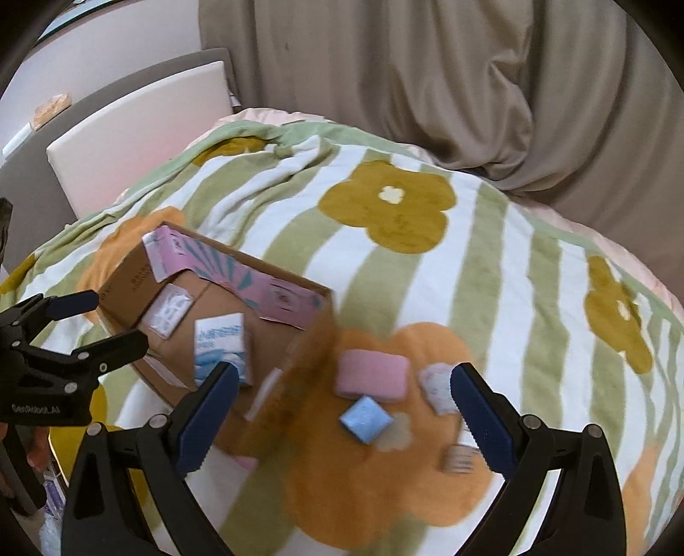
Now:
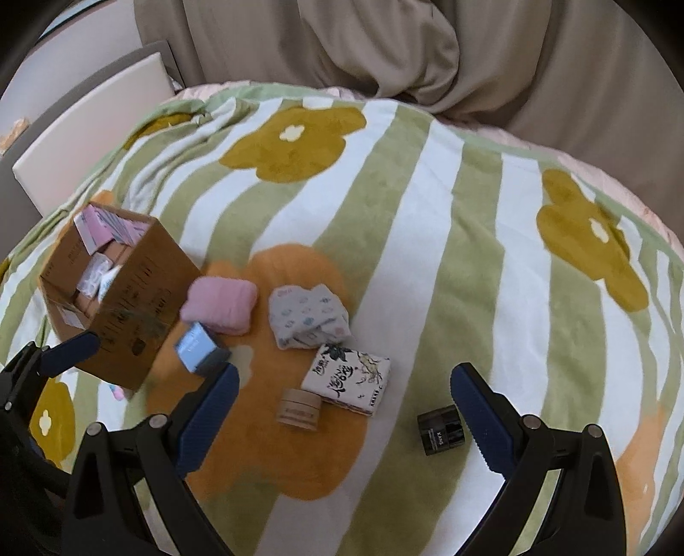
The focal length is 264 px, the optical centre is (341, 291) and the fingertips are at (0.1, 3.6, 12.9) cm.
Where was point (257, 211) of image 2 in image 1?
[390, 283]
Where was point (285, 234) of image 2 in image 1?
[421, 311]
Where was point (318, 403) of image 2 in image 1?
[472, 453]
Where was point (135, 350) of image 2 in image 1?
[283, 421]
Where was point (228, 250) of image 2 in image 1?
[368, 321]
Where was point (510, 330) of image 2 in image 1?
[570, 393]
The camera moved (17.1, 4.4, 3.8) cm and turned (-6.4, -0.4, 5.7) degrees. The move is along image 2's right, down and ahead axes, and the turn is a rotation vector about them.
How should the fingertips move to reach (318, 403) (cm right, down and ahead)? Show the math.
In image 1: (472, 453)
Lens distortion: too large to triangulate
Depth by eye ≈ 18.7 cm
Right of the camera ≈ -1.8 cm
Down from the camera ≈ 8.4 cm
Offset = (right, down, depth) − fingertips = (-1.8, 8.4, 18.7) − (0.1, 3.6, 12.9) = (-1.9, 4.8, 5.8) cm
Between the fingers? no
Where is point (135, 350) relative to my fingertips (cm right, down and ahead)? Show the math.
In image 1: (283, 421)
Lens distortion: too large to triangulate
Depth by eye ≈ 20.6 cm
Right of the camera ≈ -21.4 cm
Down from the camera ≈ 6.1 cm
Offset = (right, down, depth) − fingertips = (-21.4, 6.1, 20.6) − (0.1, 3.6, 12.9) = (-21.5, 2.5, 7.7) cm
Between the fingers? no
